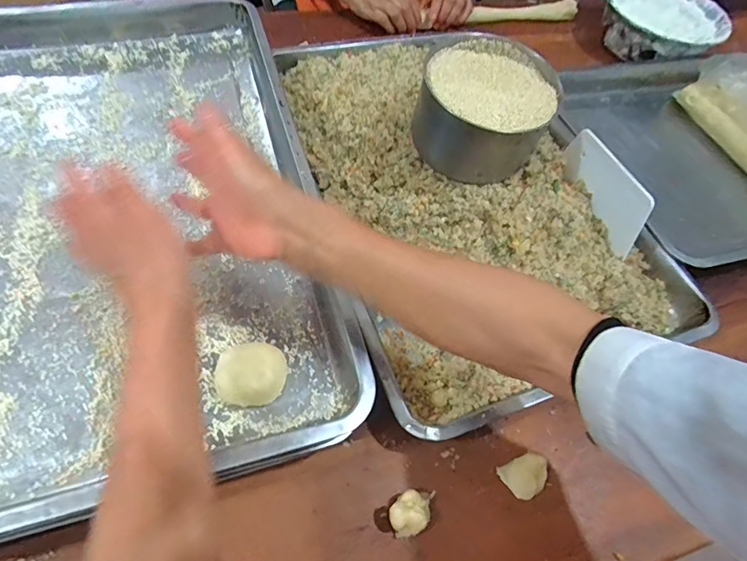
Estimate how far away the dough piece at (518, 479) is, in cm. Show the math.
Opposite edges: (502, 482), (547, 459)
True size ≈ 4.6 cm
Size in the image = √((547 − 502)² + (482 − 459)²) = 51 px
Focal length ≈ 430 px
Distance = focal length × true size / size in the image = 430 × 4.6 / 51 = 38.8 cm
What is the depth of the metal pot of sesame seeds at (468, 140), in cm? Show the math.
Opposite edges: (414, 110), (557, 110)
True size ≈ 15.2 cm
Size in the image = 557 − 414 = 143 px
Distance = focal length × true size / size in the image = 430 × 15.2 / 143 = 45.7 cm
